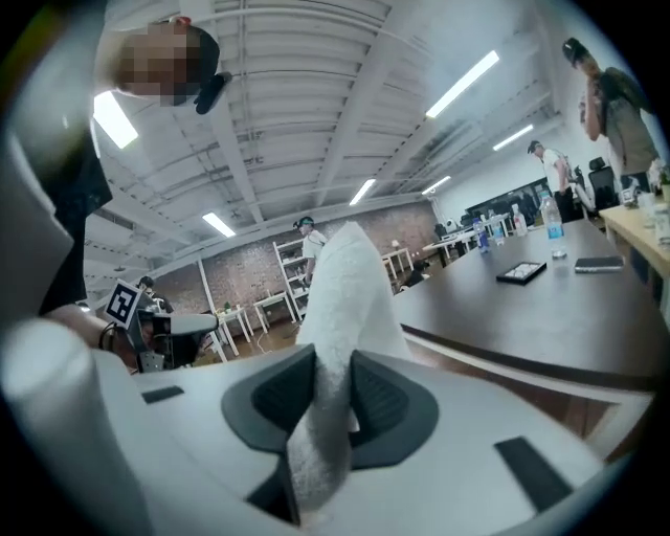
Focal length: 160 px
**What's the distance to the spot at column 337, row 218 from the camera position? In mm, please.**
Approximately 4547 mm

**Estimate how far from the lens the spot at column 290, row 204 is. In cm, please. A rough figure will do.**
Approximately 395 cm

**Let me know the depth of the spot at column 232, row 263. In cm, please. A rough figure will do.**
Approximately 383 cm

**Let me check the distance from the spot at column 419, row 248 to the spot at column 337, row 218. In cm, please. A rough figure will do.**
Approximately 304 cm

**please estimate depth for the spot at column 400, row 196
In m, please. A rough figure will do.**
Approximately 4.70 m

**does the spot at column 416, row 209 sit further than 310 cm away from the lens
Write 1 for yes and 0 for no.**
1

